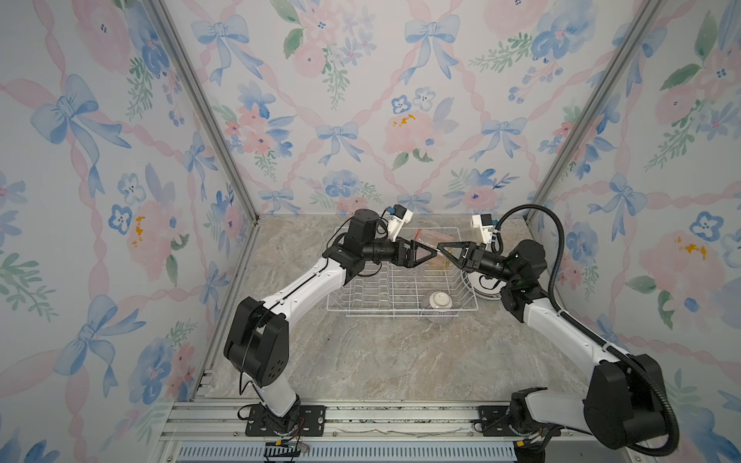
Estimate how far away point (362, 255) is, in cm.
65.7
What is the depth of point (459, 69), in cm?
83.4
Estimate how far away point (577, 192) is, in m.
0.980
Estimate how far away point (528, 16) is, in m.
0.738
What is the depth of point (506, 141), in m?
1.001
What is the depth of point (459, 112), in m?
0.931
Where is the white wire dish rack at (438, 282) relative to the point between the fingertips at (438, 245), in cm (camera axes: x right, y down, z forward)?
6.9, 13.0, 31.0
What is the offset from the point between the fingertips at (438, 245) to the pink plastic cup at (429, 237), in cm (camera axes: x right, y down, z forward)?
6.2, -3.3, 44.8
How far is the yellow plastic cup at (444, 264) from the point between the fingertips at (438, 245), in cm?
5.0
